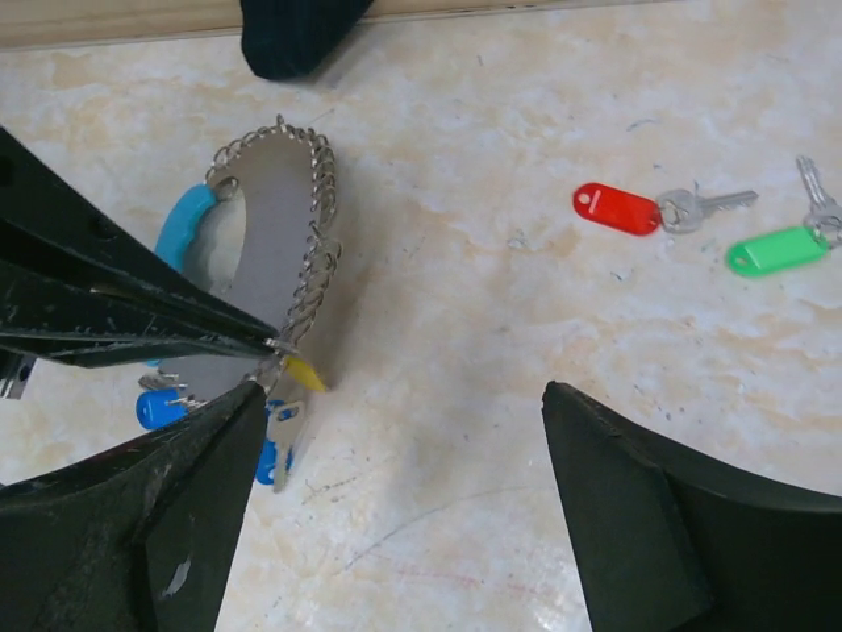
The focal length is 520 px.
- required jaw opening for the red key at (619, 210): 22 mm
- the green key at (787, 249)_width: 21 mm
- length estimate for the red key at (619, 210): 49 mm
